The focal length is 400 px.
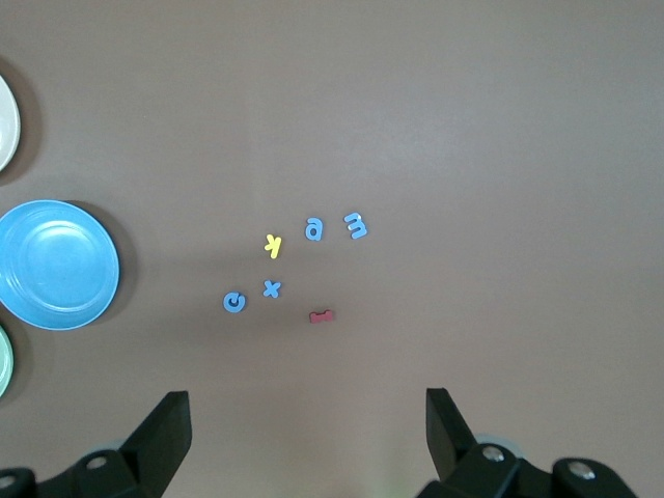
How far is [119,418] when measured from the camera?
2.158 ft

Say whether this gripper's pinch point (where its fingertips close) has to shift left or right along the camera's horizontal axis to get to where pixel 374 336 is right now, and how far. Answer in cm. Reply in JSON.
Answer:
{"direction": "right", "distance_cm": 7.3}

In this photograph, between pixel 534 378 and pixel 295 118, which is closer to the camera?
pixel 295 118

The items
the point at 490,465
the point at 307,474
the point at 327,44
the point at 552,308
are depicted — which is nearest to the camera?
the point at 490,465

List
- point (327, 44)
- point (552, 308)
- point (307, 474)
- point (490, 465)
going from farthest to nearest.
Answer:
point (307, 474) → point (552, 308) → point (327, 44) → point (490, 465)

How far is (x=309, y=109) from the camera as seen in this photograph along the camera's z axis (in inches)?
22.85

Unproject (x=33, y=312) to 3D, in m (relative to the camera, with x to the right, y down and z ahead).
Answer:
(-0.464, 0.096, 0.614)

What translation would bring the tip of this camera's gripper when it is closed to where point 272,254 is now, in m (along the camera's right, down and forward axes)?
(-0.083, -0.054, 0.444)

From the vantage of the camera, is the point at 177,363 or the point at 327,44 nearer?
the point at 327,44

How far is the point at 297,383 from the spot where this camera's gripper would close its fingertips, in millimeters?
508

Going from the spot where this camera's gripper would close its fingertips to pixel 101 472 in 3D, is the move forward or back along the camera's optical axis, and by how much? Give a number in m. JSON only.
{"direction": "back", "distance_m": 0.065}

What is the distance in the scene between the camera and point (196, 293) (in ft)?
2.048

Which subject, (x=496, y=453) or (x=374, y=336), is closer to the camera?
(x=496, y=453)

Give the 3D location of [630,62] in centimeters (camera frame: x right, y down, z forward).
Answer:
(42.0, -26.7, 56.4)

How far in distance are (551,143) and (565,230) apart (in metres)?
0.132

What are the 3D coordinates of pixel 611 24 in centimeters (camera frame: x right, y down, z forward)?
(38.8, -31.6, 55.6)

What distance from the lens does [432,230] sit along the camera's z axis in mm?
606

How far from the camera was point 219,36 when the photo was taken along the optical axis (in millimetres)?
566

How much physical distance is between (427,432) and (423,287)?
48.1cm

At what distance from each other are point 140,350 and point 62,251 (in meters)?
0.193

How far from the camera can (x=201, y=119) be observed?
584 mm

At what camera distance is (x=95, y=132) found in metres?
0.589

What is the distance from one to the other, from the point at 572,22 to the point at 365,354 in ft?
1.859

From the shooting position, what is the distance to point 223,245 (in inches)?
24.11

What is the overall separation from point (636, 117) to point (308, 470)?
2.446ft

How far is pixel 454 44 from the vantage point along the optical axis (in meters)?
0.564

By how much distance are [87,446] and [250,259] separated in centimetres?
42.7
